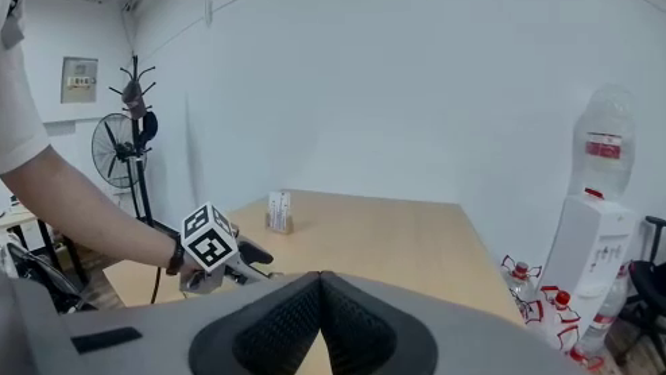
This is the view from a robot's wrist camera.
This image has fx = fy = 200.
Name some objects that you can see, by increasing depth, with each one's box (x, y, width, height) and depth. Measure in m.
small white box: [182, 202, 57, 70], 0.281 m
small white box: [267, 192, 24, 41], 0.714 m
black coat rack: [109, 55, 49, 172], 1.250 m

